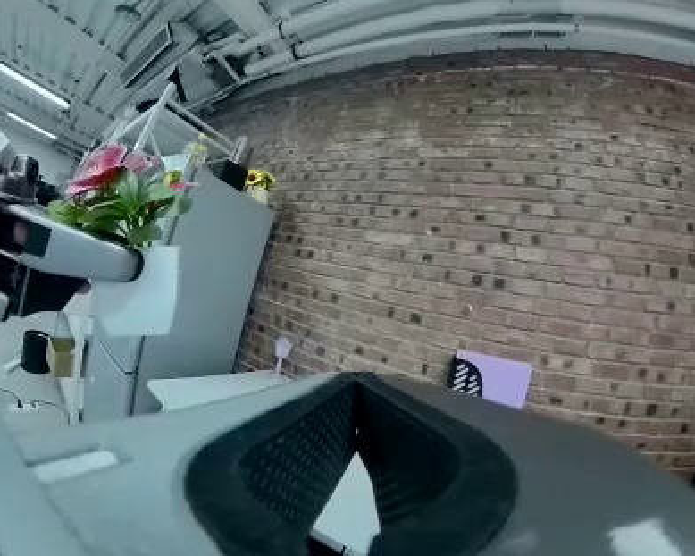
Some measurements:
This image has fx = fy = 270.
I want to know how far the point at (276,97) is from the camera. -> 172 centimeters, roughly.
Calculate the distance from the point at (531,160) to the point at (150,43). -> 286 centimeters
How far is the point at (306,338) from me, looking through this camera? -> I'd say 122 centimeters.
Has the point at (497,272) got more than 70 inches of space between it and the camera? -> no
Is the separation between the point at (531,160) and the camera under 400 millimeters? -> no
